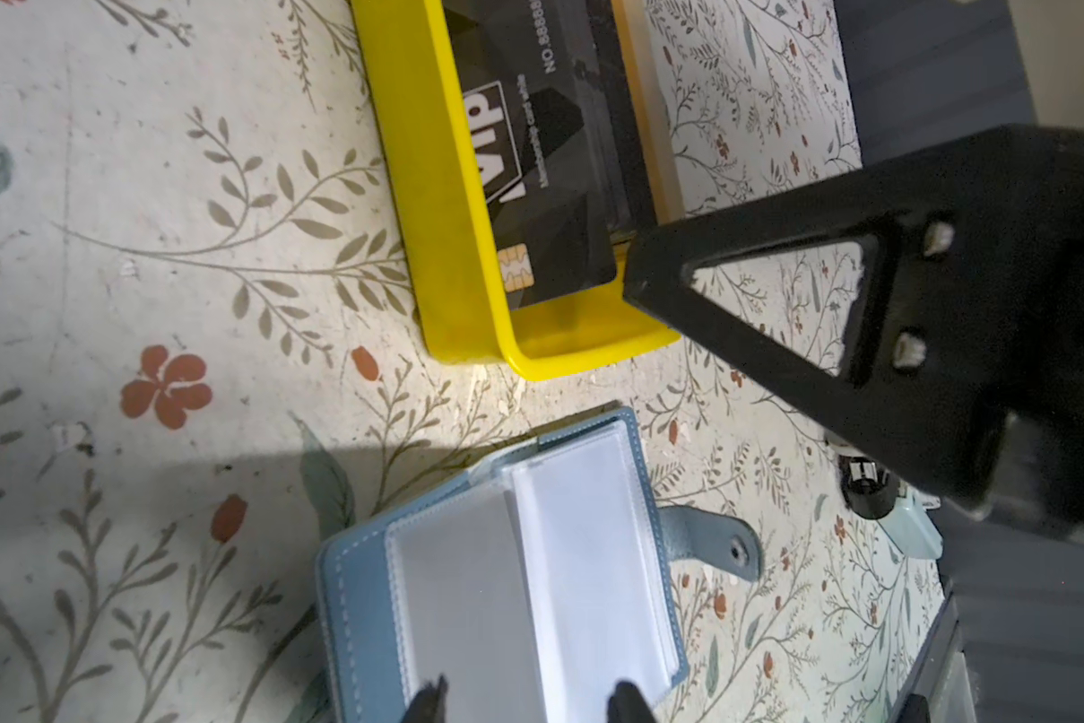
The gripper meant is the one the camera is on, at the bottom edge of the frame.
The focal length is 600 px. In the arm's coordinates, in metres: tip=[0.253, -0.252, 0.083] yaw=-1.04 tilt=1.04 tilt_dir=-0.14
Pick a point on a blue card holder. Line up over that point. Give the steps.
Blue card holder: pixel (562, 588)
Going straight down, the gripper lands at: (311, 665)
Error right in the picture ≈ 0.078 m
Error up in the picture ≈ 0.014 m
Picture right, in the arm's axes = (cos(yaw), sin(yaw)) = (cos(-1.04), sin(-1.04)) = (0.506, -0.862)
Picture up, in the arm's axes = (-sin(yaw), cos(yaw)) = (0.862, 0.506)
Move = error right · picture right + error up · picture up = 0.078 · (0.506, -0.862) + 0.014 · (0.862, 0.506) = (0.052, -0.060) m
Target = tip + move = (0.253, -0.252) + (0.052, -0.060) = (0.305, -0.312) m
Distance to move = √(0.052² + (-0.060)²) = 0.079 m
Already lined up (within 0.02 m)? 0.079 ≥ 0.02, so no
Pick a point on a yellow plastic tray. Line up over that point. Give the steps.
Yellow plastic tray: pixel (430, 159)
Going straight down, the gripper lands at: (311, 665)
Error right in the picture ≈ 0.006 m
Error up in the picture ≈ 0.115 m
Picture right, in the arm's axes = (cos(yaw), sin(yaw)) = (cos(-1.04), sin(-1.04)) = (0.506, -0.862)
Picture up, in the arm's axes = (-sin(yaw), cos(yaw)) = (0.862, 0.506)
Move = error right · picture right + error up · picture up = 0.006 · (0.506, -0.862) + 0.115 · (0.862, 0.506) = (0.102, 0.053) m
Target = tip + move = (0.253, -0.252) + (0.102, 0.053) = (0.355, -0.199) m
Distance to move = √(0.102² + 0.053²) = 0.115 m
Already lined up (within 0.02 m)? 0.115 ≥ 0.02, so no
